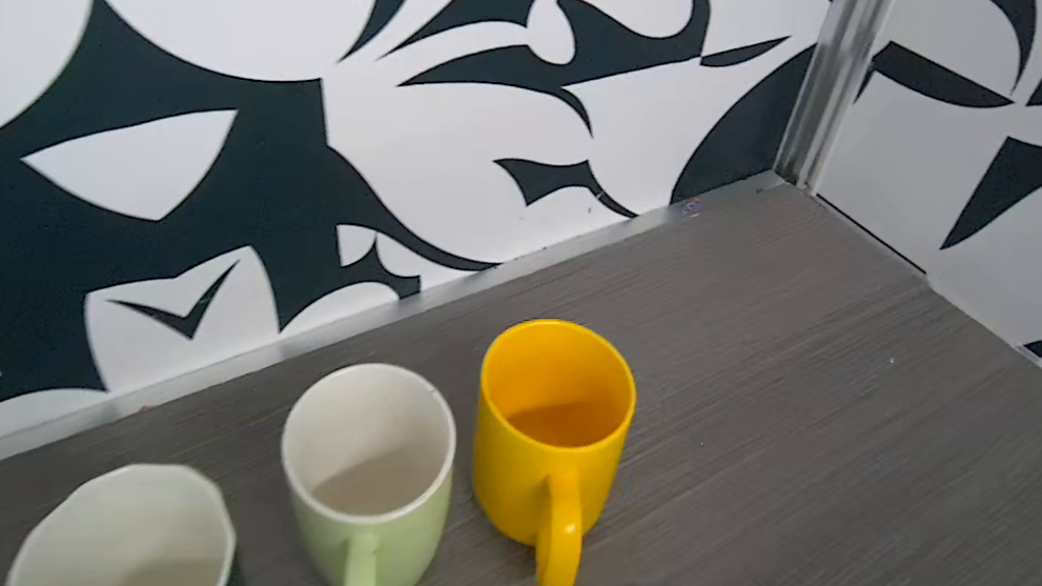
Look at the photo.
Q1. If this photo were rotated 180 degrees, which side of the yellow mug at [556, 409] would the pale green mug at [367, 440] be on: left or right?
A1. right

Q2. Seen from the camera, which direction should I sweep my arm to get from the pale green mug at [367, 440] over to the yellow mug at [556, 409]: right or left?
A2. right

